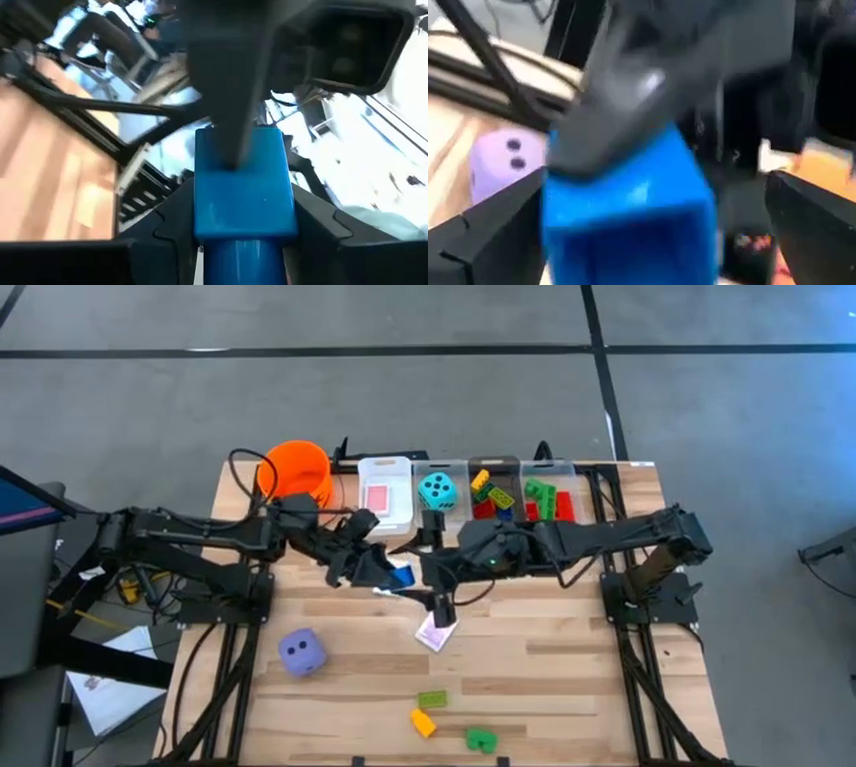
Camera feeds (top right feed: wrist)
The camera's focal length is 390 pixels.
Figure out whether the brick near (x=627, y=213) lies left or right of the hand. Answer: Looks like left.
